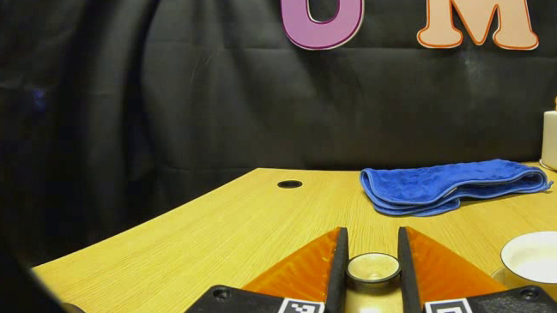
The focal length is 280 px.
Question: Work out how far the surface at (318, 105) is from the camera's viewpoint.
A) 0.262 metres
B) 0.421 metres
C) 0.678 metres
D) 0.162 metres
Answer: C

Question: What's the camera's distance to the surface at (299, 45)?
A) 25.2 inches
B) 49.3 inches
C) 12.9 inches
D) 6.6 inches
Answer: A

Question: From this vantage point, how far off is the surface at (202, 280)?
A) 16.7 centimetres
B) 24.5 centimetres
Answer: B

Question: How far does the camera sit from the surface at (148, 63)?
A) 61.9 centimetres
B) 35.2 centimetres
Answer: A

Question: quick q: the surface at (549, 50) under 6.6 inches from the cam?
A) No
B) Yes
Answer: A

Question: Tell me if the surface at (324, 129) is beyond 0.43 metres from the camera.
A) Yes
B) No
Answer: A

